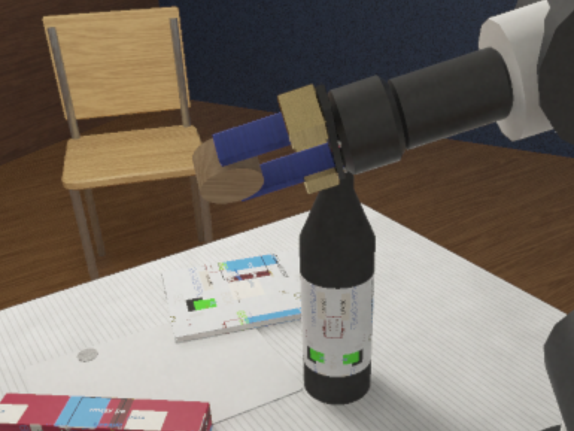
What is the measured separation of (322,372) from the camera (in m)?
0.664

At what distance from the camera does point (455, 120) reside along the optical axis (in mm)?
423

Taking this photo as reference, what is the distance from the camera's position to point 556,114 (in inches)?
15.73

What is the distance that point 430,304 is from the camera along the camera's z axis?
33.25 inches

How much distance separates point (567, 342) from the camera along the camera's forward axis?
0.510 meters

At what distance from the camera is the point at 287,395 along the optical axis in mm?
694

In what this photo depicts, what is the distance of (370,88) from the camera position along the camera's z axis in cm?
42.1

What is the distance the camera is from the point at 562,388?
1.611ft
